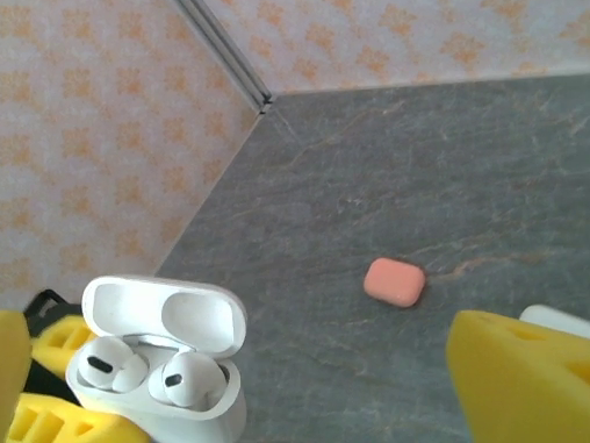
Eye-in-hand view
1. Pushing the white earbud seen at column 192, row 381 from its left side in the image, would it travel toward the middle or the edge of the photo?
The middle.
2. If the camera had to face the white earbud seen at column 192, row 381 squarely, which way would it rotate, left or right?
Left.
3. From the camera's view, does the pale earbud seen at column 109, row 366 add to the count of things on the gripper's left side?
Yes.
